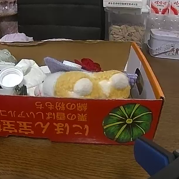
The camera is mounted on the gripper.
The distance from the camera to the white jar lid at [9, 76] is 32.9 cm.
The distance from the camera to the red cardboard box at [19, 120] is 25.3 cm.
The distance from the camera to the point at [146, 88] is 30.0 cm.
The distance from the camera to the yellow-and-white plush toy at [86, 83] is 24.5 cm.
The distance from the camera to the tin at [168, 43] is 53.5 cm.
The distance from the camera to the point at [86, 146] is 26.6 cm.
